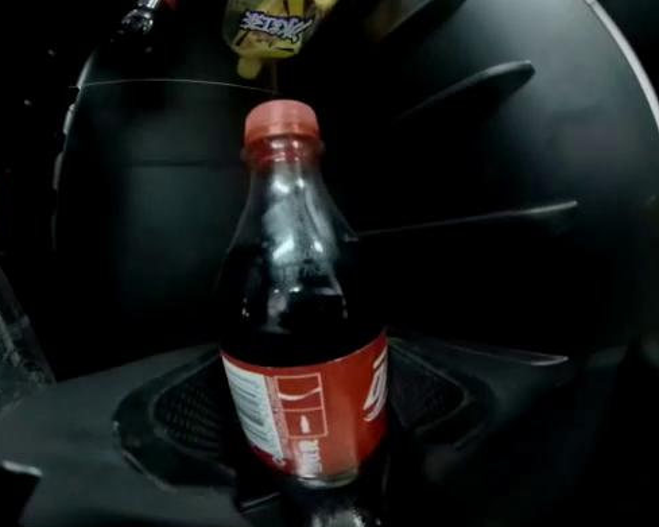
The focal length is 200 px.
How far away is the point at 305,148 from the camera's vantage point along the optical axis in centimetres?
6.7

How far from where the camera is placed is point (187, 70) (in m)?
0.152

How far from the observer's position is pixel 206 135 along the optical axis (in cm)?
18.7

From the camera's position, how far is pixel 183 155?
0.579 ft

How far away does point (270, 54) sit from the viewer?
0.154 meters

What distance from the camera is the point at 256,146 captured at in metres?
0.066

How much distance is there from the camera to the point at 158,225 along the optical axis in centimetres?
17.4

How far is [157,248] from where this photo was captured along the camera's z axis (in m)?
0.177
